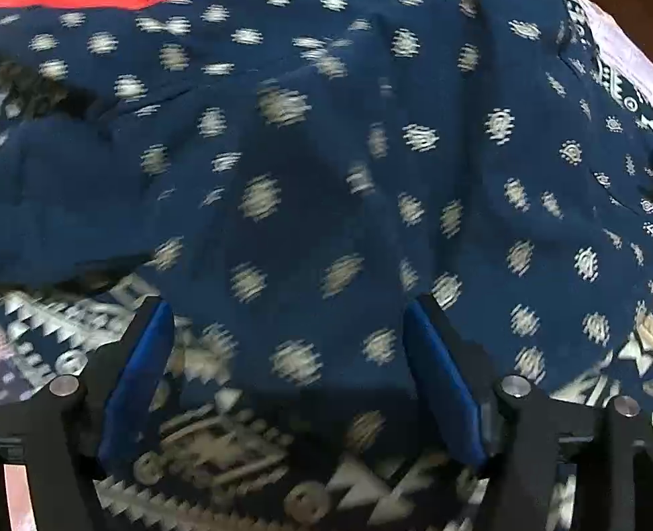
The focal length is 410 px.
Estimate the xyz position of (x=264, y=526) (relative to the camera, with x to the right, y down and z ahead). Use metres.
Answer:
(-0.017, 0.082, 0.109)

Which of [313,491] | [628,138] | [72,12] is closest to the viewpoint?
[313,491]

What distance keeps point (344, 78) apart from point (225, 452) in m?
0.12

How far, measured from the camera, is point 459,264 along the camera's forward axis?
13.1cm

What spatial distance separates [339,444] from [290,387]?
0.02 metres

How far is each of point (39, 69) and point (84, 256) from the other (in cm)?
8.6

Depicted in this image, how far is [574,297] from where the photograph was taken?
12.3 centimetres

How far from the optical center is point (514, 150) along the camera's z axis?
129 mm

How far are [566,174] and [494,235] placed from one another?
4.1cm

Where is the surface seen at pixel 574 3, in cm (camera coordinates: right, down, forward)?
(19.9, -18.9, 22.7)

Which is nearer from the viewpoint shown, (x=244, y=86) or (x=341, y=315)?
(x=341, y=315)

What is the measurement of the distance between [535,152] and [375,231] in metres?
0.07

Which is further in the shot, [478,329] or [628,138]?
[628,138]

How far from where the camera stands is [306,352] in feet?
0.37

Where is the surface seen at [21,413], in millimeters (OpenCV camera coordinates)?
(-62, 34, 65)

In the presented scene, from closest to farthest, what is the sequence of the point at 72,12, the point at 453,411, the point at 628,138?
1. the point at 453,411
2. the point at 72,12
3. the point at 628,138

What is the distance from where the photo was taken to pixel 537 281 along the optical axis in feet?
0.41

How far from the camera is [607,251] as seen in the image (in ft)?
0.42

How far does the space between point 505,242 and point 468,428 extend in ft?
0.24

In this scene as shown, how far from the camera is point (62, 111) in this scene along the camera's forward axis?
15.6 cm

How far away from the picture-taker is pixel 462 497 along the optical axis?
0.317ft

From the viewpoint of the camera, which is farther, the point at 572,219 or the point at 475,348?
the point at 572,219

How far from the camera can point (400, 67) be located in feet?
0.43
